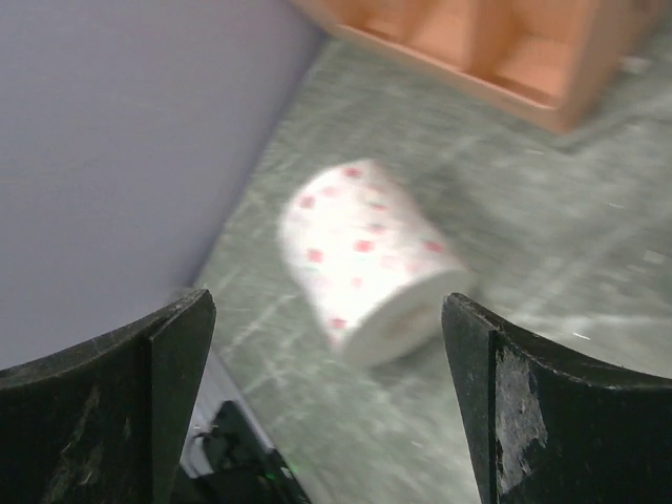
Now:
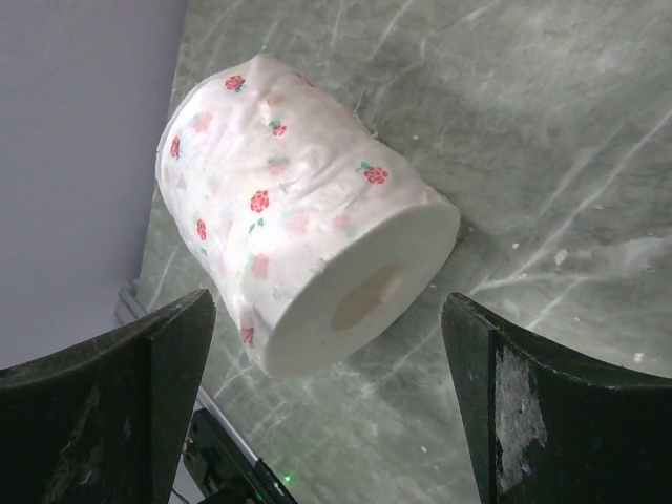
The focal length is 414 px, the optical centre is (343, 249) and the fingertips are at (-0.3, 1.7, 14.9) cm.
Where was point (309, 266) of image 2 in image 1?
[388, 288]
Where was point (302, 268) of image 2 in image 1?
[383, 289]
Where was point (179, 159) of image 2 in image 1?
[309, 209]
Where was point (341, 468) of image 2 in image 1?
[346, 457]
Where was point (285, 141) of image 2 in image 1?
[384, 215]
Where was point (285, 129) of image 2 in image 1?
[384, 208]
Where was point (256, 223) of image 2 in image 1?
[359, 258]
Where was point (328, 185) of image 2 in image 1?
[406, 246]
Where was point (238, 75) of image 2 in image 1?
[355, 168]
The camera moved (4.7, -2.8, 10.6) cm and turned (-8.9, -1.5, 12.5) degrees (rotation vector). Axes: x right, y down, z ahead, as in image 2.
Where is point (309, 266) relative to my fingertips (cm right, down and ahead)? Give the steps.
In image 1: (388, 288)
Lens distortion: small
Without the rotation = (388, 288) rotated by (8.9, 1.5, -12.5) degrees = (399, 212)
Parallax in x = 399 - 309 = 90 px
Pixels from centre = 399 - 343 = 56 px
Depth = (focal length × move right - pixels from centre × move ahead) / parallax = (414 × 4.7 - 56 × 10.6) / 90 = (1945.8 - 593.6) / 90 = 1352.2 / 90 = 15.0 cm
Right of the camera = (x - centre x) × depth / focal length = (309 - 343) × 15.0 / 414 = -1.2 cm
Down from the camera = (y - centre y) × depth / focal length = (266 - 249) × 15.0 / 414 = 0.6 cm
From the fingertips = (right, down, depth) - fingertips = (-1.2, 0.6, 15.0) - (-0.3, 1.7, 14.9) = (-0.9, -1.1, 0.1) cm
Is that point where the fingertips would close? maybe
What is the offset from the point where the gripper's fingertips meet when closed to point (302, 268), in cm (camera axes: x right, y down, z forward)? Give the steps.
In image 1: (383, 289)
Lens distortion: small
Without the rotation = (383, 289) rotated by (8.9, 1.5, -12.5) degrees = (395, 214)
Parallax in x = 395 - 302 = 93 px
Pixels from centre = 395 - 343 = 52 px
Depth = (focal length × move right - pixels from centre × move ahead) / parallax = (414 × 4.7 - 52 × 10.6) / 93 = (1945.8 - 551.2) / 93 = 1394.6 / 93 = 15.0 cm
Right of the camera = (x - centre x) × depth / focal length = (302 - 343) × 15.0 / 414 = -1.5 cm
Down from the camera = (y - centre y) × depth / focal length = (268 - 249) × 15.0 / 414 = 0.7 cm
From the fingertips = (right, down, depth) - fingertips = (-1.5, 0.7, 15.0) - (-0.3, 1.7, 14.9) = (-1.2, -1.0, 0.1) cm
Is that point where the fingertips would close? maybe
